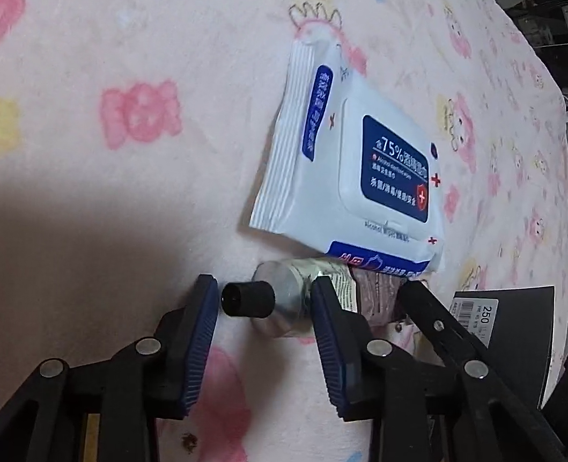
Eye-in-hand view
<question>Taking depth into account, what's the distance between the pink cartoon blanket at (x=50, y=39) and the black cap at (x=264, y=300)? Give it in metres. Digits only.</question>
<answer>0.110</answer>
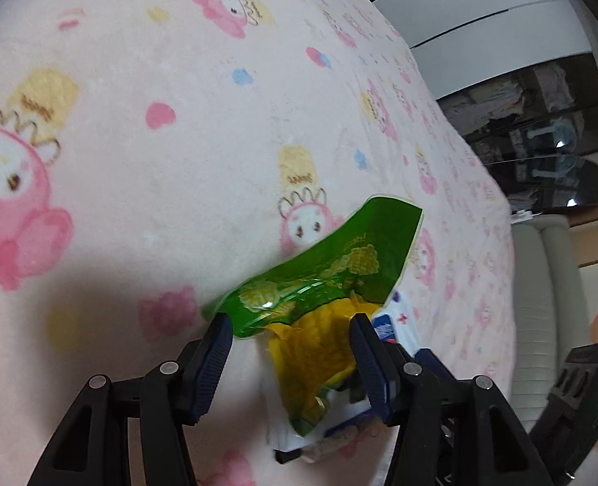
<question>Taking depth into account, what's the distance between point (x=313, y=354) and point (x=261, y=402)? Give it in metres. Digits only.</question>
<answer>0.046</answer>
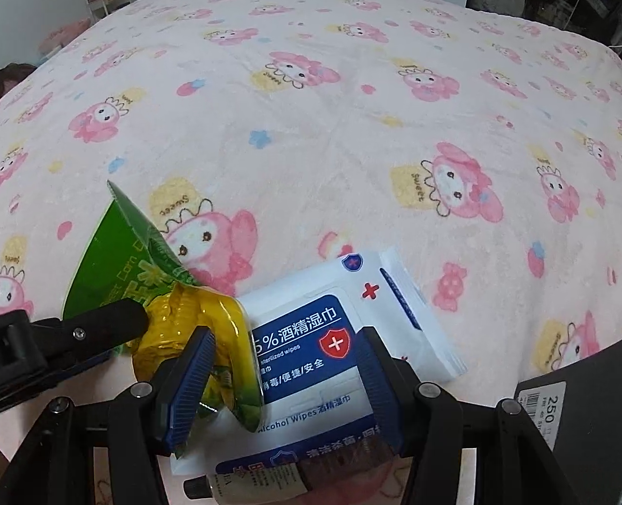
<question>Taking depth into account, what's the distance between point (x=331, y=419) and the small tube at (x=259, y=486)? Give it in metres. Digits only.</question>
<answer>0.053</answer>
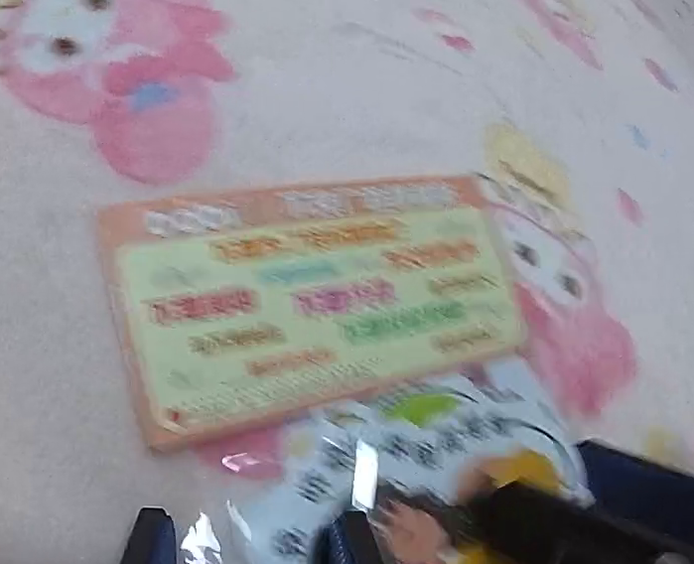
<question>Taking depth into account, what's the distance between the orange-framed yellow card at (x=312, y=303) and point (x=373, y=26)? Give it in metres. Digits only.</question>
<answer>0.124</answer>
